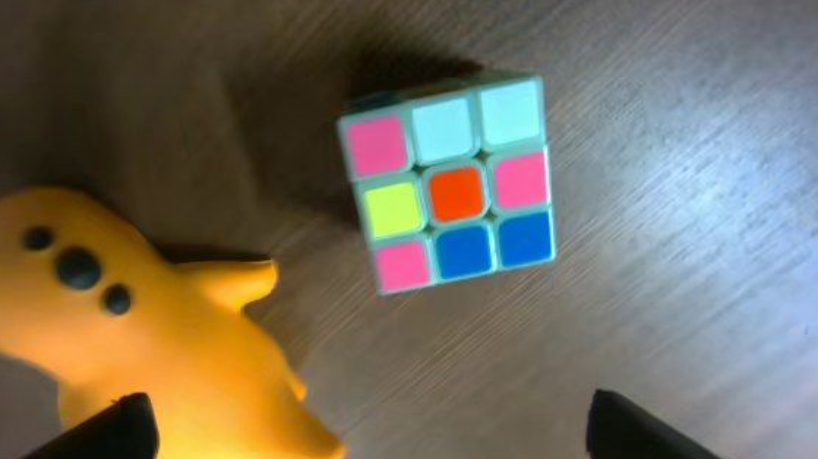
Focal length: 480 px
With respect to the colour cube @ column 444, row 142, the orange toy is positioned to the left in the frame.
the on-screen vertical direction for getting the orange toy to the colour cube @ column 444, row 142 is up
